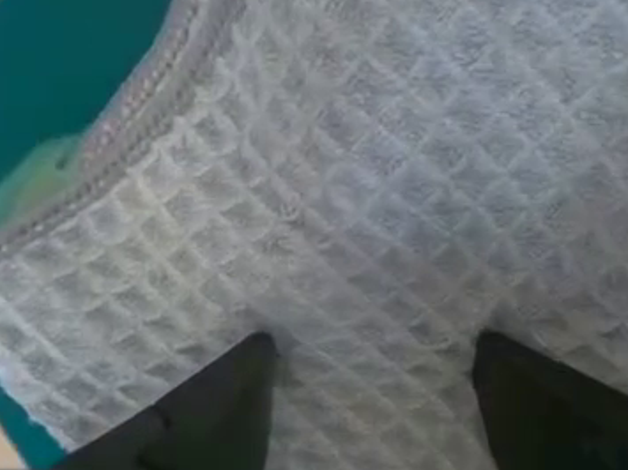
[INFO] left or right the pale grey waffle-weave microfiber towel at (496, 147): Right
